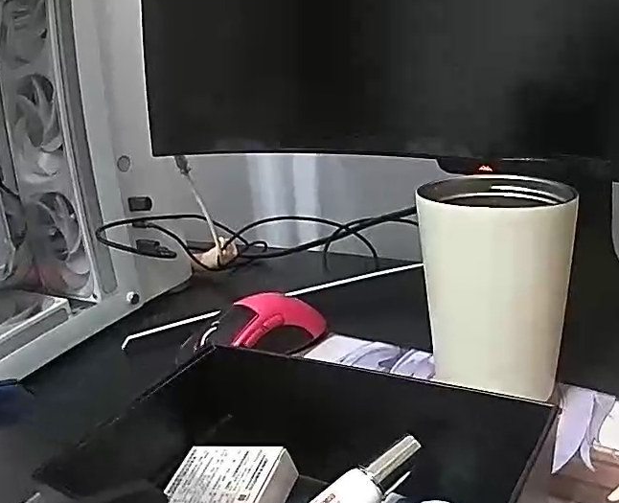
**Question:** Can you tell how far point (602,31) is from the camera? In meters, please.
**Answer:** Approximately 0.276 m.

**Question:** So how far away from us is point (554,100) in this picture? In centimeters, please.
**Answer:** The camera is 30.4 cm from point (554,100).

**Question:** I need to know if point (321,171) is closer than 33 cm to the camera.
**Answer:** no

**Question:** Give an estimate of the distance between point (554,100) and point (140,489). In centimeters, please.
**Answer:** They're about 28.3 cm apart.

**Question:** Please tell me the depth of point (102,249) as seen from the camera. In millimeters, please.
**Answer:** Somewhere near 536 mm.

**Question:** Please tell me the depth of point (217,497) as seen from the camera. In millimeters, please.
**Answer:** It's roughly 231 mm from the lens.

